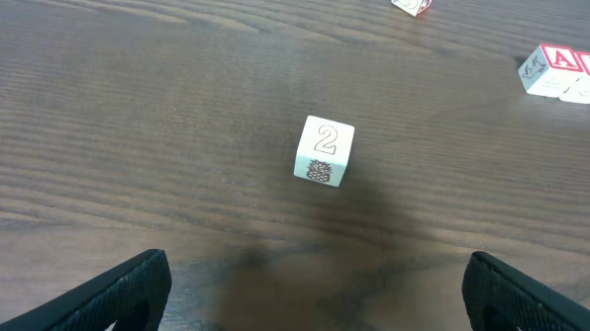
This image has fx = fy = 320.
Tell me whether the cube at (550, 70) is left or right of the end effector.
I'd say right.
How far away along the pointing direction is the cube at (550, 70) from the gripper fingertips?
Approx. 18.9 centimetres.
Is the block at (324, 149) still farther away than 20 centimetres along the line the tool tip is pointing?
no
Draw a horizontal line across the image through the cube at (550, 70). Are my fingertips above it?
No.
